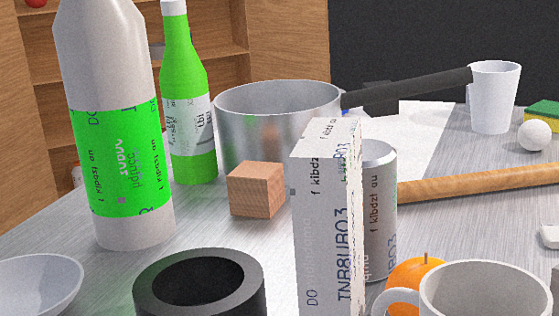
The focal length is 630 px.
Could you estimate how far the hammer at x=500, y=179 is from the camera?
73 cm

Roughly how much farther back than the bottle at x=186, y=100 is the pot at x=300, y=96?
14 cm

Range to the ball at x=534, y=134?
83 cm

